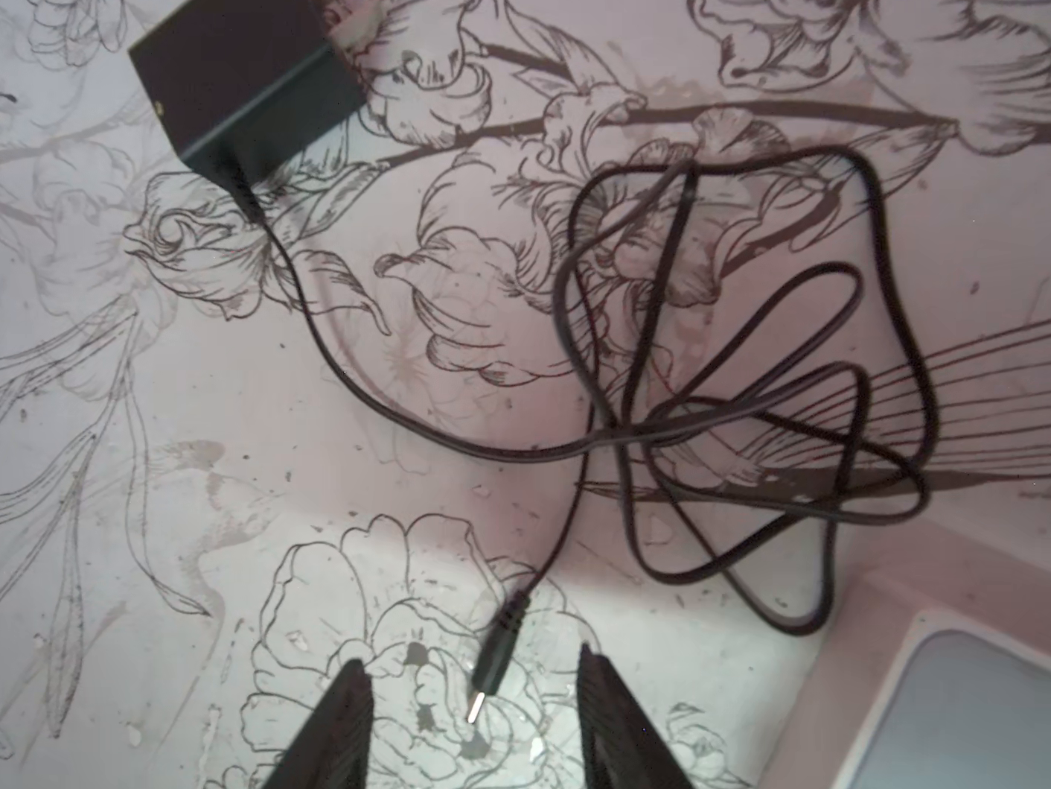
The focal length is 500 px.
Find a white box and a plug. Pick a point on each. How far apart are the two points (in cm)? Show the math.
White box: at (1010, 738), depth ≈ 10.1 cm
Plug: at (496, 651), depth ≈ 13.6 cm
Difference in the image plane ≈ 10.1 cm
Depth difference = 13.6 - 10.1 = 3.5 cm
Straight-line distance = √(difference in the image plane² + depth difference²) = √(10.1² + 3.5²) = 10.7 cm
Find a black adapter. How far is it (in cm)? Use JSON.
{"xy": [243, 74], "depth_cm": 12.7}
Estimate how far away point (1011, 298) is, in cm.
11.9
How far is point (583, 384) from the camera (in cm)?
13.5
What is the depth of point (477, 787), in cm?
14.2
